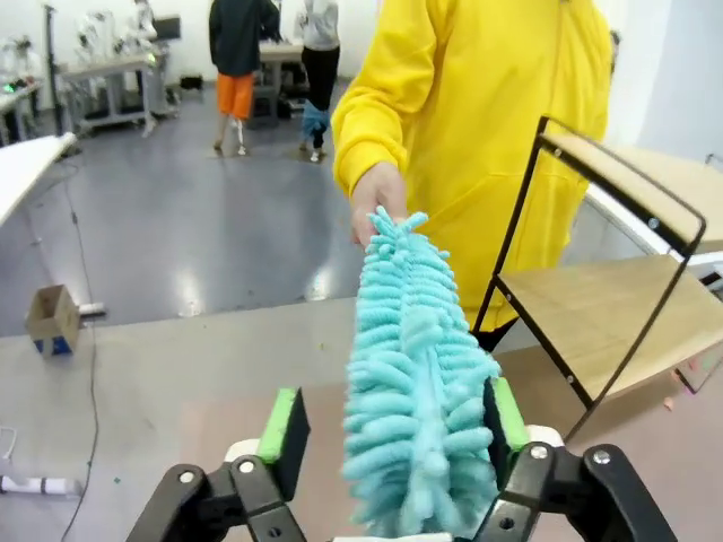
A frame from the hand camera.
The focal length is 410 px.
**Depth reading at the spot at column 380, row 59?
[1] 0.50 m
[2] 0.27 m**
[1]

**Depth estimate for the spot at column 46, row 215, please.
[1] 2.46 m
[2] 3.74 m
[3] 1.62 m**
[1]

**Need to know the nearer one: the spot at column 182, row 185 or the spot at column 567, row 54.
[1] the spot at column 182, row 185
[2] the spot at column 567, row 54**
[2]

